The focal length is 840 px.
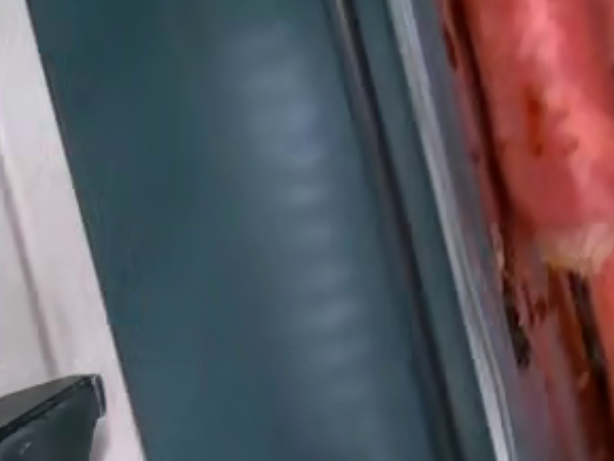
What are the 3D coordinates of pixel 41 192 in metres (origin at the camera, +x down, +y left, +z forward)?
(-0.004, 0.030, 0.098)

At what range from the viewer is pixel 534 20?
0.110 meters

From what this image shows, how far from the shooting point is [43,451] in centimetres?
8.2

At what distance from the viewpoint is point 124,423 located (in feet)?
0.316

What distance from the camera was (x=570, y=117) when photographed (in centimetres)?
10.4

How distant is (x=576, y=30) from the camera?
110 millimetres

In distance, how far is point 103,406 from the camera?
0.095m

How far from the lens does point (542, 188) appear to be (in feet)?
0.350

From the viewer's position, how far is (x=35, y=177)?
0.098 metres

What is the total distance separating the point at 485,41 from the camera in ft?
0.364
